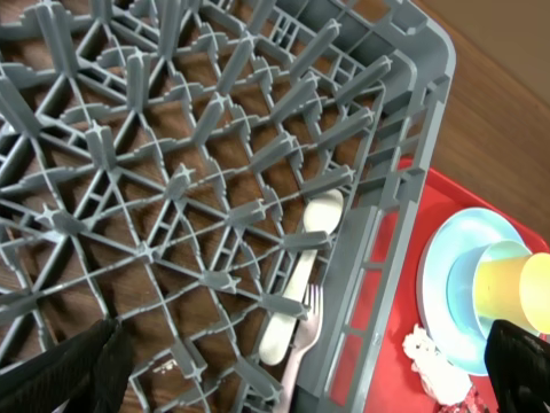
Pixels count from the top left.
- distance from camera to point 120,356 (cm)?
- Point 120,356 sits about 9.5 centimetres away.
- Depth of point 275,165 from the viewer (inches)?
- I'd say 13.9 inches.
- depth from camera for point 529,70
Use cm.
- Its depth is about 48.8 centimetres.
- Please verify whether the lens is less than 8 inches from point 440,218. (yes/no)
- no
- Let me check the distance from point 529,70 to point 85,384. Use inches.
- Looks like 24.1 inches.
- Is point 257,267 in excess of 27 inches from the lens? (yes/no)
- no
